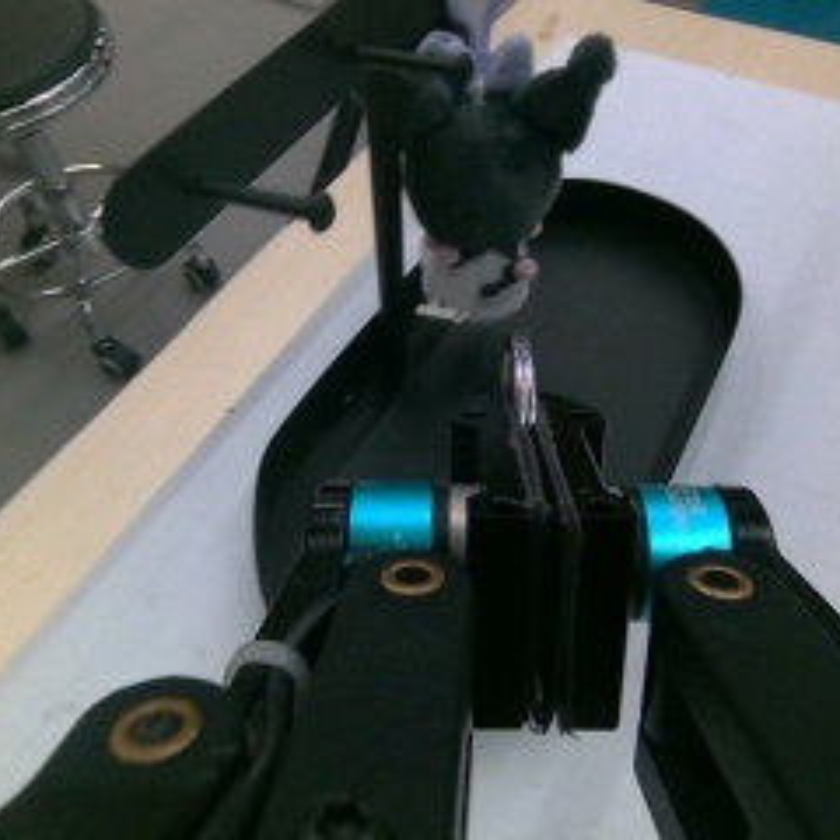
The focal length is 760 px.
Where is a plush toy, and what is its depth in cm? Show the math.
Location: (491, 127)
Endpoints: (405, 128), (559, 187)
Size in pixels = √((559 − 405)² + (187 − 128)²) = 165 px
True size ≈ 6.3 cm
Depth = focal length × true size / size in pixels = 760 × 6.3 / 165 = 29.0 cm
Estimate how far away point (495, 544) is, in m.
0.079
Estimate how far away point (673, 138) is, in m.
0.483
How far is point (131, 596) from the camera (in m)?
0.313
